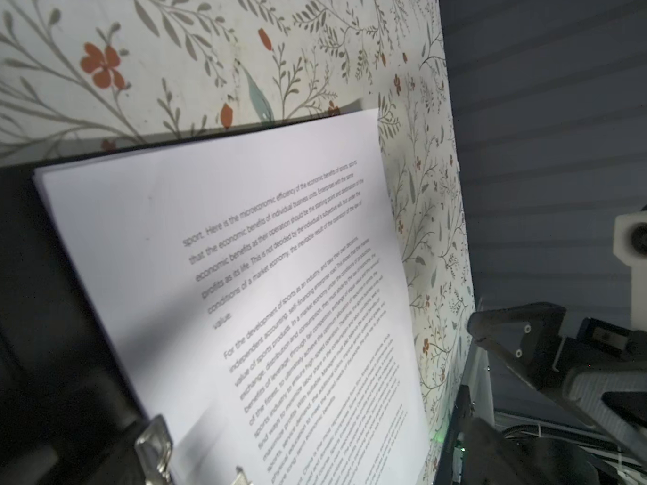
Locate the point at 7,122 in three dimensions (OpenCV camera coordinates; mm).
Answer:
(-80, -28, 77)

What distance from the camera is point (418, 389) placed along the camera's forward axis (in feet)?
1.026

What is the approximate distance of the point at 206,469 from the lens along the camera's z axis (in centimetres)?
11.6

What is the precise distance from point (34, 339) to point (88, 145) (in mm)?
53

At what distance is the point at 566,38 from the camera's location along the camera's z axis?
1.475ft

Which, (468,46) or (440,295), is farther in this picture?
(468,46)

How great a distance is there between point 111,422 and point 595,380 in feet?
0.677

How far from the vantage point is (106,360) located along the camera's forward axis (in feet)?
0.292

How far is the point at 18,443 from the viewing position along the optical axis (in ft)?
0.236

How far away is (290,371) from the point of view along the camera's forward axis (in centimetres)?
16.1

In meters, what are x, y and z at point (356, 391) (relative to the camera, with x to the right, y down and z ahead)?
(0.023, 0.096, 0.217)

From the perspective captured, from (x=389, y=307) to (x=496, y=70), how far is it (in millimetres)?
423

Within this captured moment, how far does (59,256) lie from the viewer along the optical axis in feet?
0.269

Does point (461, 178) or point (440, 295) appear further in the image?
point (461, 178)

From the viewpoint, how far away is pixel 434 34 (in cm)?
41.8

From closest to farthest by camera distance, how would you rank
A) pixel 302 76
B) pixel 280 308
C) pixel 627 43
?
pixel 280 308, pixel 302 76, pixel 627 43

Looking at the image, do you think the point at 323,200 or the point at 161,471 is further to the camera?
the point at 323,200

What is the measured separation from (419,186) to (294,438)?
10.45 inches

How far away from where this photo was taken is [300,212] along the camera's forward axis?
17.4 centimetres

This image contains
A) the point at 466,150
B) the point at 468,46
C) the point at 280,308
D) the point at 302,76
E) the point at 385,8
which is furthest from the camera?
the point at 466,150

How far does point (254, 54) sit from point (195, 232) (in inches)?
3.43

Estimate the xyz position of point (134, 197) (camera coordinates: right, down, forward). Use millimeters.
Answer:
(-63, -14, 102)

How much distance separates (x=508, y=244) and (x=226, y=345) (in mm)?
579
